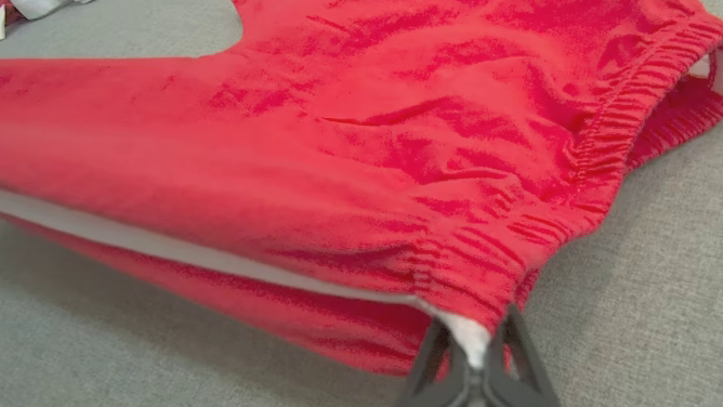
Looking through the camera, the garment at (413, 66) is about 27 cm away.
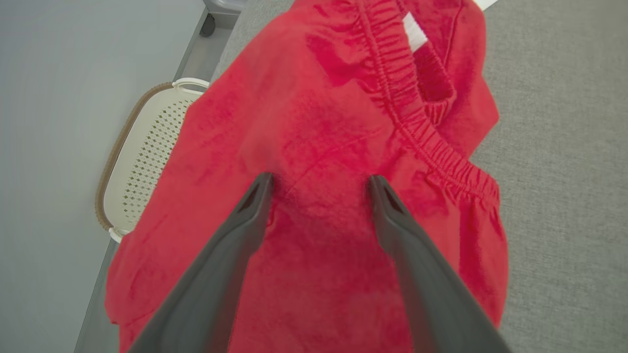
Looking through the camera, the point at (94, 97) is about 41 cm away.
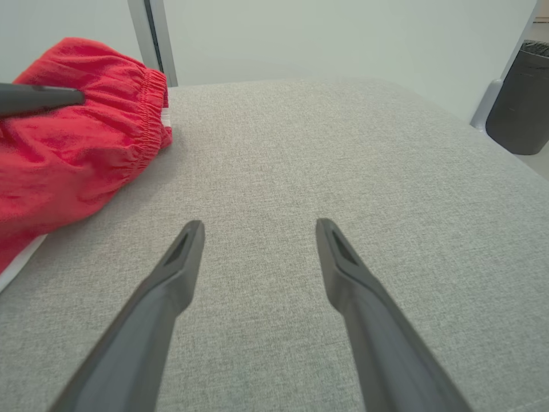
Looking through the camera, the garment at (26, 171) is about 14 cm away.
